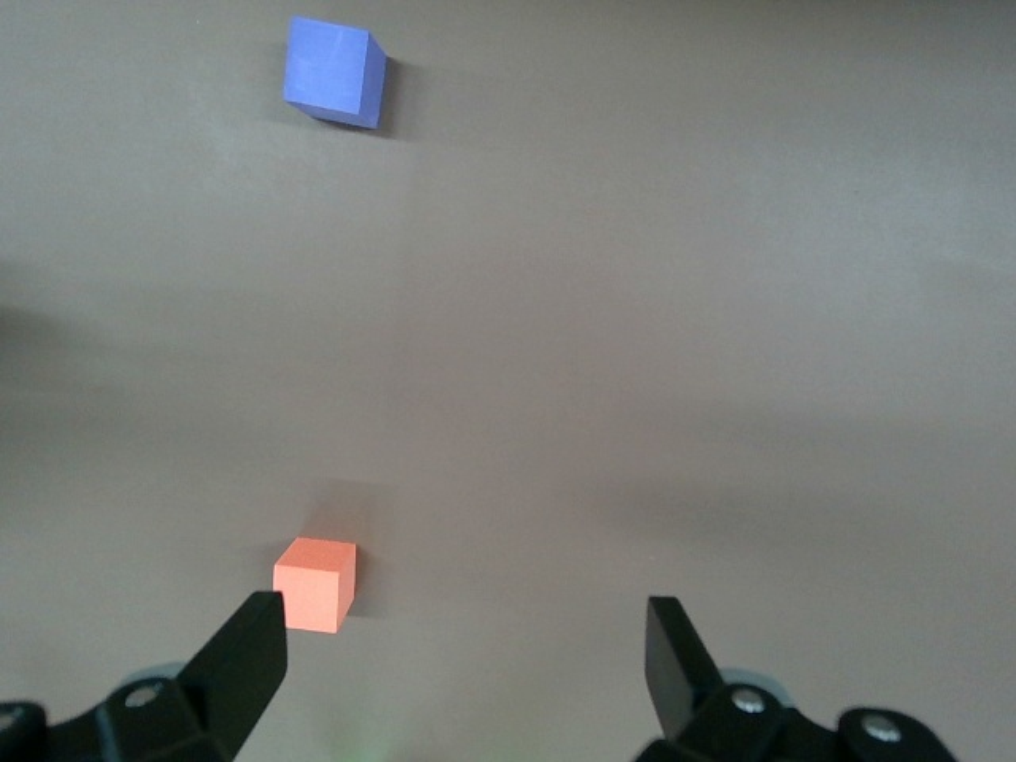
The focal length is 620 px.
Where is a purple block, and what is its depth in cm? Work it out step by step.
Pixel: (335, 72)
Opposite edges: (285, 66), (384, 80)
Size in pixels = √((384 - 285)² + (80 - 66)²) = 100 px
Real size ≈ 7.7 cm
Depth = focal length · real size / size in pixels = 620 · 7.7 / 100 = 47.7 cm
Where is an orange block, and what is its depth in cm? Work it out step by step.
Pixel: (315, 583)
Opposite edges: (308, 631), (319, 540)
Size in pixels = √((319 - 308)² + (631 - 540)²) = 92 px
Real size ≈ 8.4 cm
Depth = focal length · real size / size in pixels = 620 · 8.4 / 92 = 56.6 cm
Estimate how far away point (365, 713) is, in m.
0.652
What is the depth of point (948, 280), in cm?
54.8
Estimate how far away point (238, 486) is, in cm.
60.0
